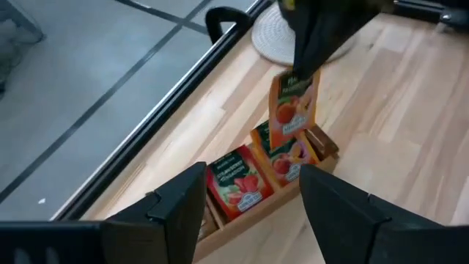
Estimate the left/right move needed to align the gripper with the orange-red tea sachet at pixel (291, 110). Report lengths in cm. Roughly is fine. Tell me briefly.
Maybe 4 centimeters right.
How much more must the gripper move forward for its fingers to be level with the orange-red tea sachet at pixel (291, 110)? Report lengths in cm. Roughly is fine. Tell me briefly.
13 centimeters from the fingertips.
